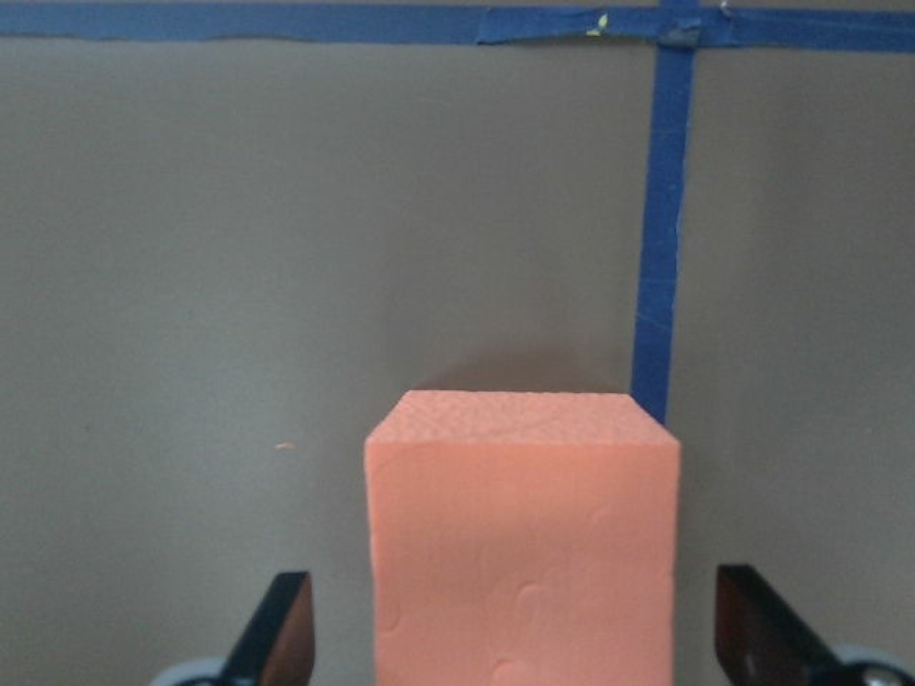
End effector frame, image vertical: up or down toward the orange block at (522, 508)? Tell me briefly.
Up.
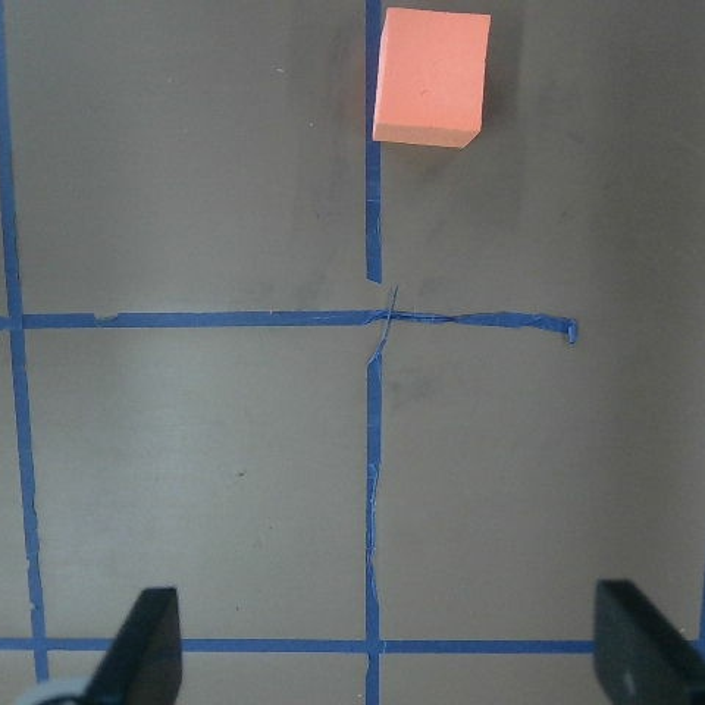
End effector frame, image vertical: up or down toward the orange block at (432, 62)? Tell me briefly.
Up.
